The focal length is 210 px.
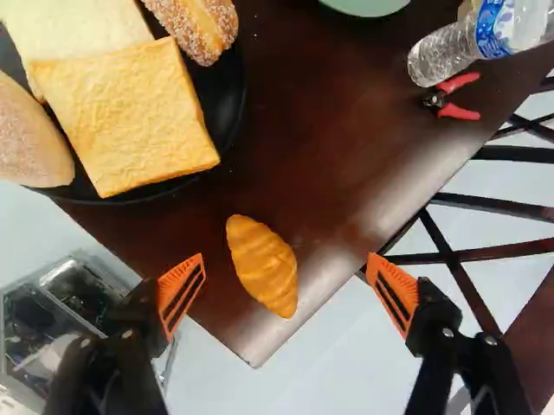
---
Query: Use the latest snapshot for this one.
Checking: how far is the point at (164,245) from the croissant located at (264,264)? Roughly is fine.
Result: Around 11 cm, point to point.
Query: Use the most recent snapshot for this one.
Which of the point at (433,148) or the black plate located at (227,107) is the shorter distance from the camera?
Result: the black plate located at (227,107)
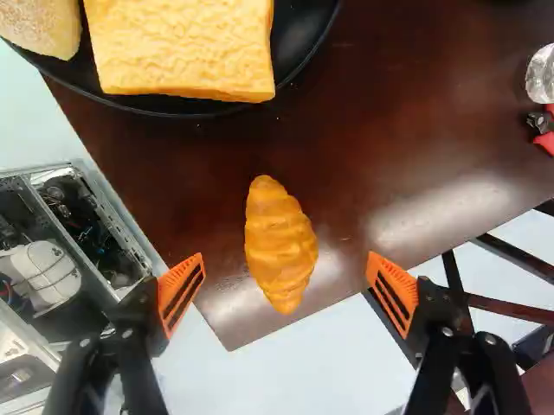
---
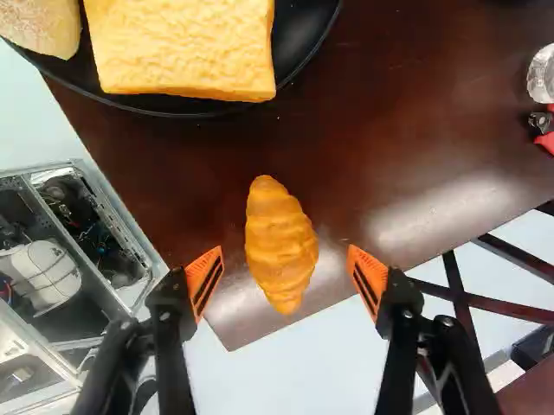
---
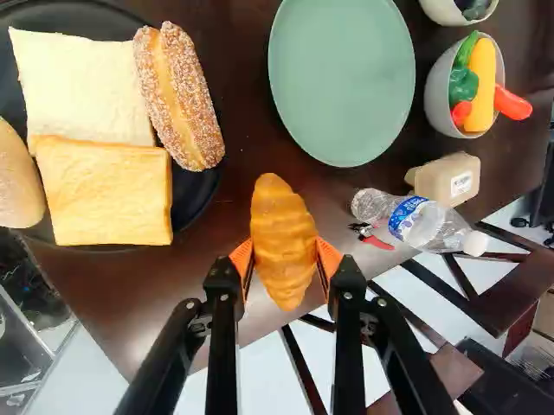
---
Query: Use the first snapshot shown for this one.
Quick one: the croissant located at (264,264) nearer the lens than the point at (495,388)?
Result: No.
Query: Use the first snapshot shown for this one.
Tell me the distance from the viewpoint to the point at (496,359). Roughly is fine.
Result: It's about 9 cm away.
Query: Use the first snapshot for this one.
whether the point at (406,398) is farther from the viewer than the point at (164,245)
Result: Yes.
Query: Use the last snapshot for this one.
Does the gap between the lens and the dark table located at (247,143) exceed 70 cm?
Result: No.
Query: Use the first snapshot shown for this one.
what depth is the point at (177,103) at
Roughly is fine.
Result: The point at (177,103) sits about 18 cm away.
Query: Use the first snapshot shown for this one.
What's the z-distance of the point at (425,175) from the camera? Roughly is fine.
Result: It's roughly 32 cm from the lens.
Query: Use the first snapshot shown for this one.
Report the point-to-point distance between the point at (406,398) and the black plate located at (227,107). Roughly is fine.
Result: Roughly 213 cm.
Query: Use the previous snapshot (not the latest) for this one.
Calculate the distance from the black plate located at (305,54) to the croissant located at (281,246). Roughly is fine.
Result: I get 15 cm.
